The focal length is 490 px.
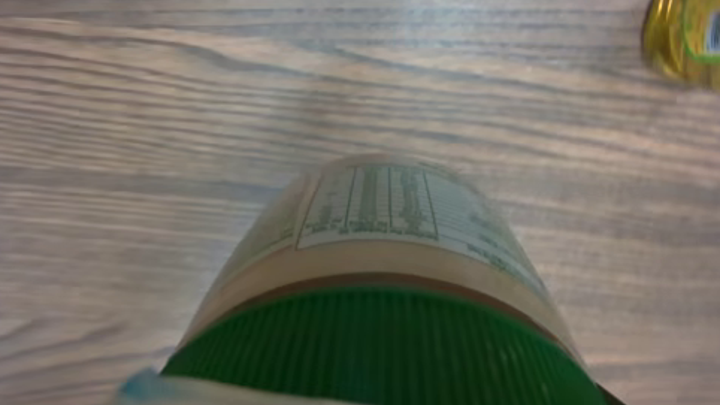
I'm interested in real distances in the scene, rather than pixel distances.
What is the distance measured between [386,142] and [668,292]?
186 mm

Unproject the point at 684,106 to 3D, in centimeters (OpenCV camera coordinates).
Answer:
(16.5, -4.9, 24.4)

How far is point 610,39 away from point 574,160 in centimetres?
6.0

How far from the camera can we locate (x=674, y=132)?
0.248 meters

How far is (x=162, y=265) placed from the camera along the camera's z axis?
271 millimetres

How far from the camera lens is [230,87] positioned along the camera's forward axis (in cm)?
24.3

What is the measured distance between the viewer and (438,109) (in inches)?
9.67

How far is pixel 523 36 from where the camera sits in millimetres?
235

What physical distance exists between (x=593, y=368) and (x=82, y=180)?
12.27 inches

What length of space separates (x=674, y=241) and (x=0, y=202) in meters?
0.368

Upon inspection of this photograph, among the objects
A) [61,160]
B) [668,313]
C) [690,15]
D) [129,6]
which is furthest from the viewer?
[668,313]

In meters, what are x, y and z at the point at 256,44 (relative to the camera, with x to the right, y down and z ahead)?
(-0.050, -0.076, 0.237)

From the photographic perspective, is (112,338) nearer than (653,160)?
No

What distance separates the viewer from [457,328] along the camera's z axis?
0.209 feet

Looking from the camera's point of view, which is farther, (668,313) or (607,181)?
(668,313)

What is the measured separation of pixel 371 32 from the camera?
0.771 feet

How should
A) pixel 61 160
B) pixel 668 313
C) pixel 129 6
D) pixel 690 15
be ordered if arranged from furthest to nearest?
pixel 668 313, pixel 61 160, pixel 129 6, pixel 690 15

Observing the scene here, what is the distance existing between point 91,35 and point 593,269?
0.288m

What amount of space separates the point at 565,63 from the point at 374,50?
0.309ft

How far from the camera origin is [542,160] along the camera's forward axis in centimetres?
25.3

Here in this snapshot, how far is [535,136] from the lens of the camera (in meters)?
0.249

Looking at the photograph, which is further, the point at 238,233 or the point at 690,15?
the point at 238,233

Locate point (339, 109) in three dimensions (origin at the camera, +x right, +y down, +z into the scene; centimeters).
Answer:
(-1.0, -4.6, 24.6)
